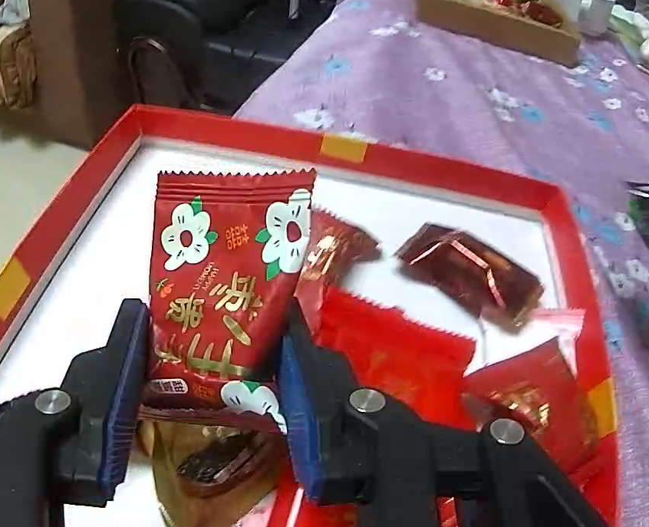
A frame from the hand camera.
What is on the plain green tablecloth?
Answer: The cloth is purple with flowers, not plain green; a brown box is on it.
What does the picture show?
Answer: A gripper with blue-padded fingers holds a red snack packet with white flowers above a red-rimmed box of other wrapped snacks, next to a purple floral cloth.
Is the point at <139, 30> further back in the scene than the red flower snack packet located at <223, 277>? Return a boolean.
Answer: True
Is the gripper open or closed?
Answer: Partly open, closed around a packet.
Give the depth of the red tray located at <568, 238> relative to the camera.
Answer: 0.242 meters
